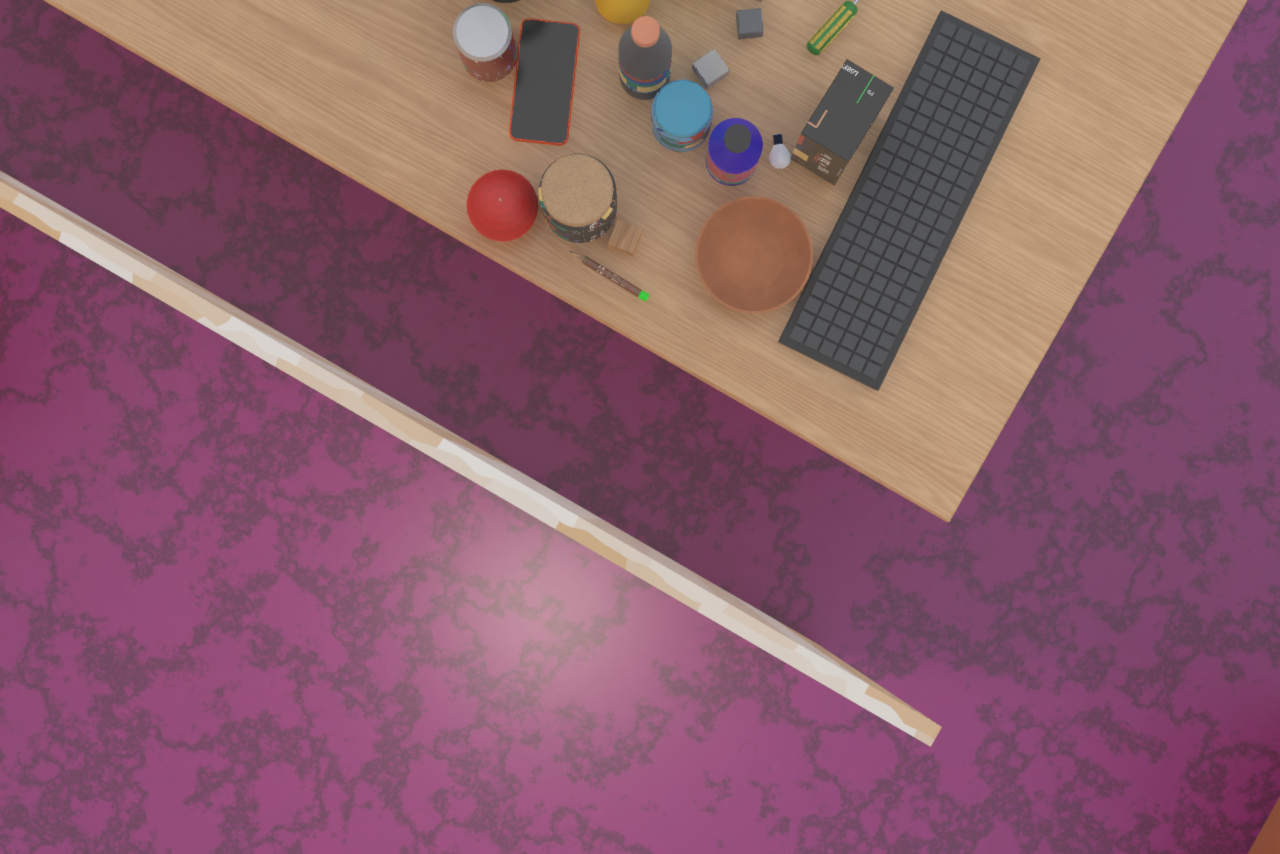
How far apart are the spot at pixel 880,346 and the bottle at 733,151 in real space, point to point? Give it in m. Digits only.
0.30

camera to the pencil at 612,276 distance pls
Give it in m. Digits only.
2.51

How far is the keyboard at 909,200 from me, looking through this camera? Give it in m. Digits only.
2.51

